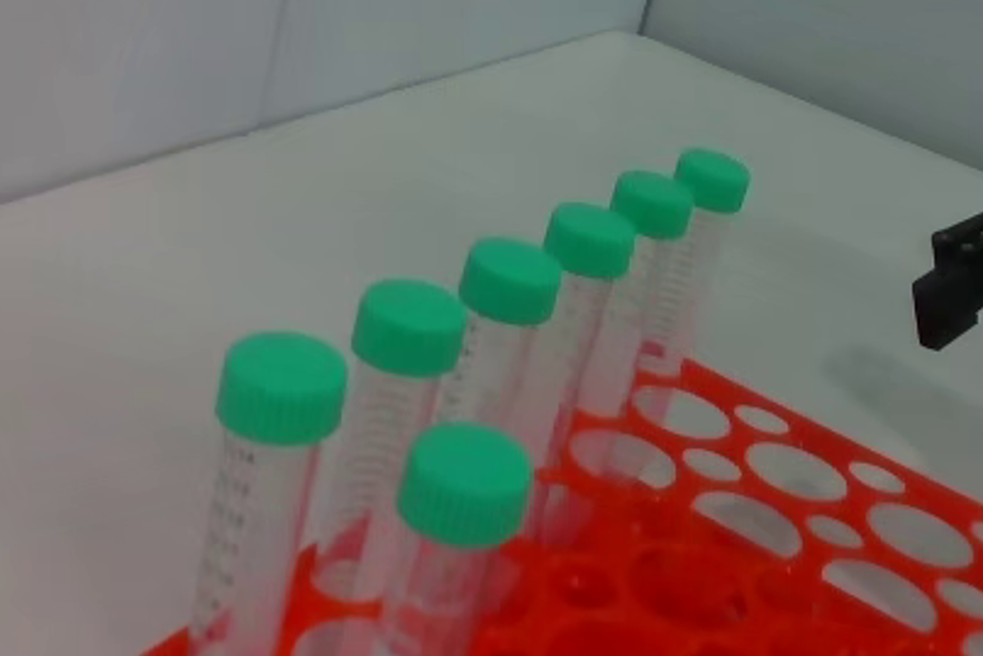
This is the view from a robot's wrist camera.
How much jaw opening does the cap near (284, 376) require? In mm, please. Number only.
19
